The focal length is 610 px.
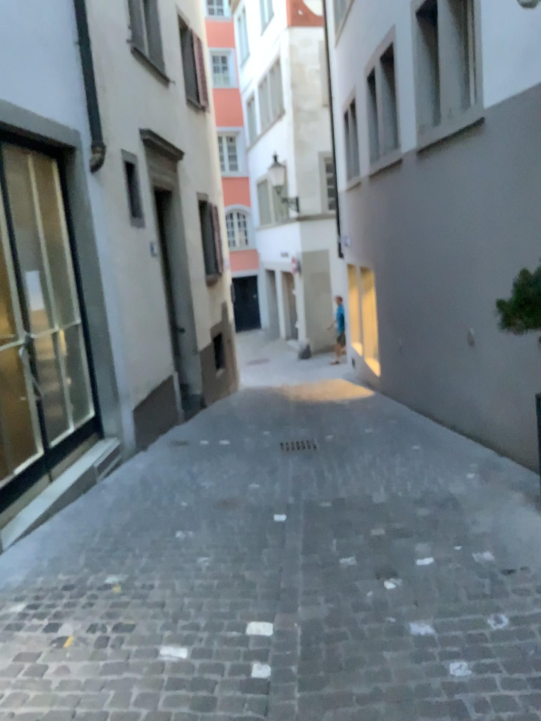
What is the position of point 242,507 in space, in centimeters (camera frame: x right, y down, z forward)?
(-19, 107, 423)

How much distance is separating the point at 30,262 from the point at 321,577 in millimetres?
3116

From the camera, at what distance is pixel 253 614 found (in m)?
2.70

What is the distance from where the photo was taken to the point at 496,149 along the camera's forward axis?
15.0 feet

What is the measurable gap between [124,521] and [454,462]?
261cm

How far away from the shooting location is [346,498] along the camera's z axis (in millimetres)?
4293

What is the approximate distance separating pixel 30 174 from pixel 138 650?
3580 mm

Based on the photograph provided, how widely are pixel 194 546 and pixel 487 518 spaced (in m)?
1.74

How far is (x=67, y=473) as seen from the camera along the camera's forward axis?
4.85 metres

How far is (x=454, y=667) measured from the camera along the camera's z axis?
7.13ft

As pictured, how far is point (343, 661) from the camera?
2.29m

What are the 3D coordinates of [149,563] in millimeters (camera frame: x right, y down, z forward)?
(-654, 1150, 3322)

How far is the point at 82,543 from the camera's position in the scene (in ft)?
12.0

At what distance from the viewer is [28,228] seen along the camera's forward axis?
14.8 feet

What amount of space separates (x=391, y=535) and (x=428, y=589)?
0.71m

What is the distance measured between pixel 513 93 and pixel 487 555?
10.4 feet

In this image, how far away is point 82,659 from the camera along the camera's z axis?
2398 millimetres

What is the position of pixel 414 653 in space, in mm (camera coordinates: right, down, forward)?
(546, 1134, 2293)
